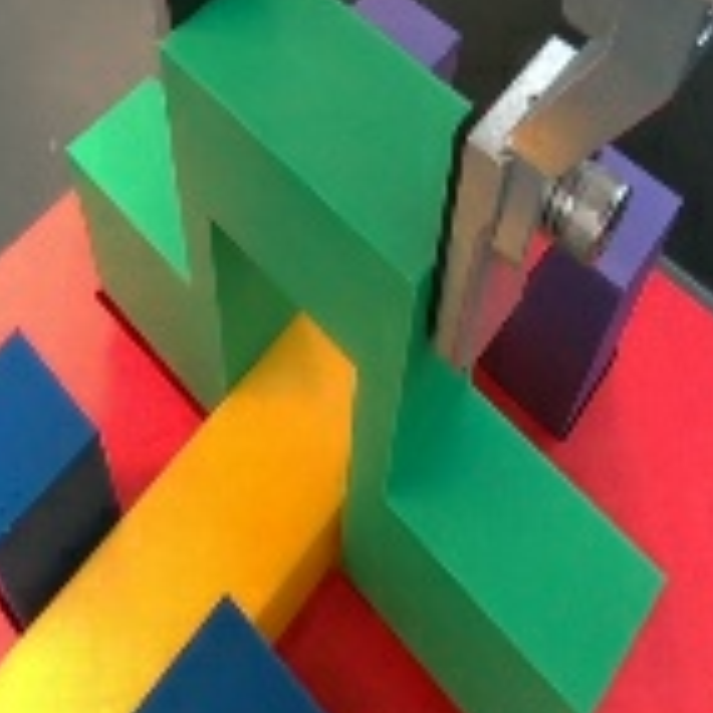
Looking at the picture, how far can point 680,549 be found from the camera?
0.746ft

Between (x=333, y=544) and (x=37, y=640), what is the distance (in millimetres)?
75

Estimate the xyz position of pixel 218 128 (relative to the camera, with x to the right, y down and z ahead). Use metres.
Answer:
(-0.026, -0.032, 0.144)

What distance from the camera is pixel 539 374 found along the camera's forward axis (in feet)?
0.749

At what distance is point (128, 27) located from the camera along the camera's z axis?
37.9cm

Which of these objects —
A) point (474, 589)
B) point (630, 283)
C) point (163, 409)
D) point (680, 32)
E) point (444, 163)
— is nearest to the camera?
point (680, 32)

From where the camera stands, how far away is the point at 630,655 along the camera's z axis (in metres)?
0.213

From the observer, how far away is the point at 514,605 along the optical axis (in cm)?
16.1

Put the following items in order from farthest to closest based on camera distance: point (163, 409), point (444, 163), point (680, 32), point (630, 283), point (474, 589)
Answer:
point (163, 409) → point (630, 283) → point (474, 589) → point (444, 163) → point (680, 32)

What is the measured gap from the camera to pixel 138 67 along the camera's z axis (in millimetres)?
368

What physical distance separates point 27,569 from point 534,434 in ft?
0.473

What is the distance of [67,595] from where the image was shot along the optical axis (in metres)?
0.178

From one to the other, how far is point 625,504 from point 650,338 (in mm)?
47

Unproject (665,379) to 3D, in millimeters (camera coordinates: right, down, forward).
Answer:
(95, 5, 251)

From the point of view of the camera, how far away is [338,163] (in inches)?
5.25

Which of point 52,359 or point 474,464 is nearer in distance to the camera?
point 474,464

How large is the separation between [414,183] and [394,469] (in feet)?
0.171

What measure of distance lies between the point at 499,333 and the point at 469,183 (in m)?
0.125

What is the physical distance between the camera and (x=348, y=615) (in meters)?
0.211

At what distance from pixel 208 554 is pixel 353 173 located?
0.283ft

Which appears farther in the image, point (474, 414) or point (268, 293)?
point (268, 293)

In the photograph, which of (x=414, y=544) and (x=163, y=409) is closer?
(x=414, y=544)

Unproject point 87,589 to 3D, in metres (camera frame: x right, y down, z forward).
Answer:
(-0.063, 0.041, 0.179)
